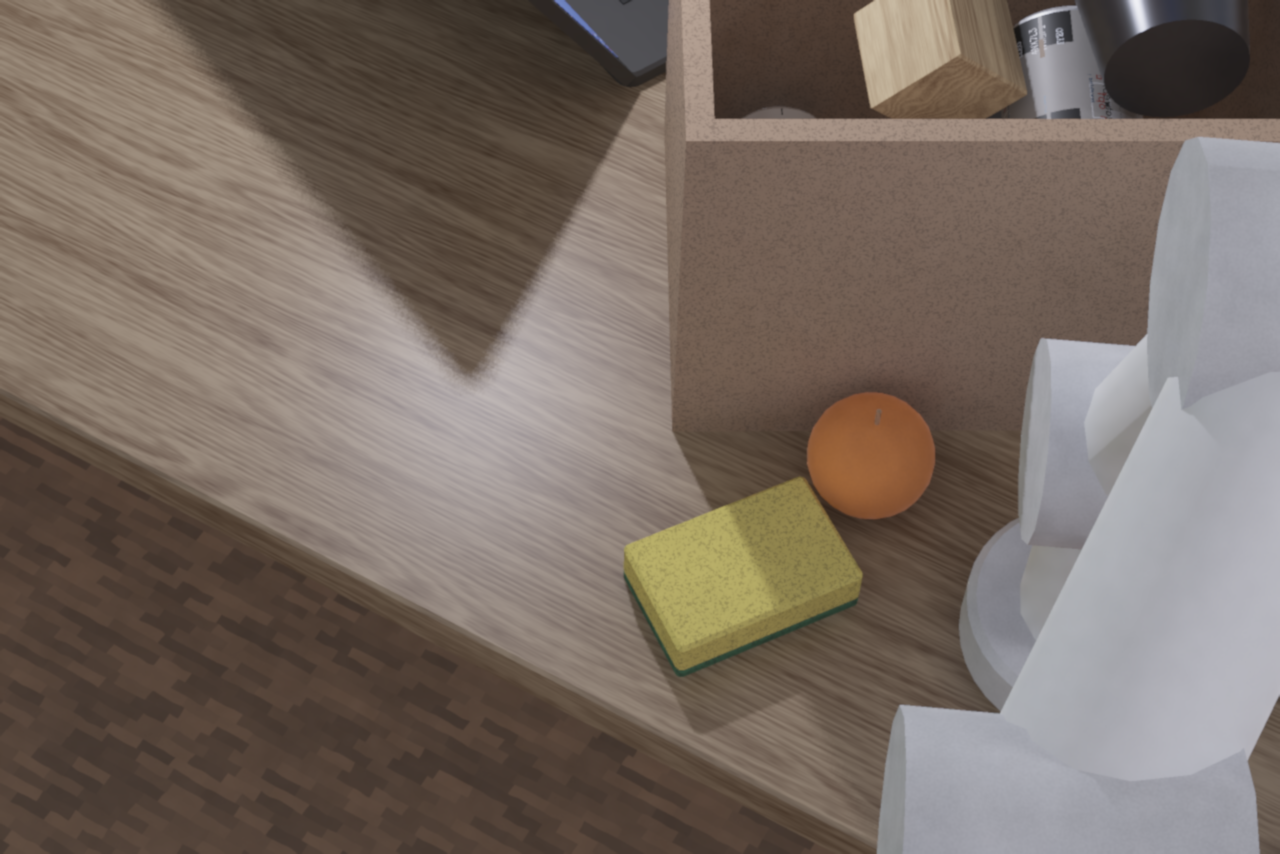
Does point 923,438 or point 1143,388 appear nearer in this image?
point 1143,388

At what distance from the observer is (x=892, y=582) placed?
1.089m

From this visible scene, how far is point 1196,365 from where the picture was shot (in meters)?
0.625

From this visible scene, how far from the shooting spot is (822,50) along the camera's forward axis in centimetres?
117.9

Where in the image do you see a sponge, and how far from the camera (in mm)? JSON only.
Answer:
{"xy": [741, 576], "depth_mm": 1057}

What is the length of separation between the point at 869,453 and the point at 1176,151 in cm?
20.5

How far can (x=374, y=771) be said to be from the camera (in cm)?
171.6

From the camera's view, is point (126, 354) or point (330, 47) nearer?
point (126, 354)

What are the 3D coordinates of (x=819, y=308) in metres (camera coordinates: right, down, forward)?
(0.083, -0.055, 1.051)

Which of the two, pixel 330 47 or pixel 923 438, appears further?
pixel 330 47

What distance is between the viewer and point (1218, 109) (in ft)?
3.886

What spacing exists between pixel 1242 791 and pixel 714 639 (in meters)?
0.452

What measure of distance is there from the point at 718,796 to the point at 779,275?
76.2 cm

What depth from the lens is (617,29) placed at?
1.271 meters

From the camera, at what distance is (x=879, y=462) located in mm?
1065

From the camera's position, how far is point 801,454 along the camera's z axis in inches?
44.44

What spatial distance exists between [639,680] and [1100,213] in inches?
11.80

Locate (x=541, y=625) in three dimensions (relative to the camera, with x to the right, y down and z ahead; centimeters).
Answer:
(-4.7, 9.4, 107.3)
